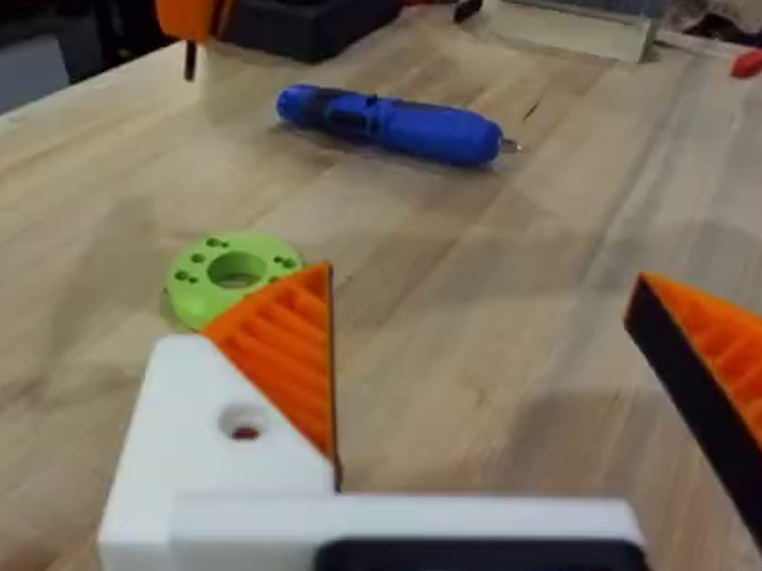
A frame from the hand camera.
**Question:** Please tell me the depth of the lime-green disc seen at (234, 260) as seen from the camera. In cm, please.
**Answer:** 44.3 centimetres.

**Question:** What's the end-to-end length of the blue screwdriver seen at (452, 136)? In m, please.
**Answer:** 0.219 metres, roughly.

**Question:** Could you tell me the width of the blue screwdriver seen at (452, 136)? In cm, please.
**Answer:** Close to 4.3 centimetres.

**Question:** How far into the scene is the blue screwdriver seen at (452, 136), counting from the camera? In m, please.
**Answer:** Around 0.548 metres.

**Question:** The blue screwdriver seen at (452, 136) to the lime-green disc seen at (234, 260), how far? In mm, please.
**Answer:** Best guess: 222 millimetres.

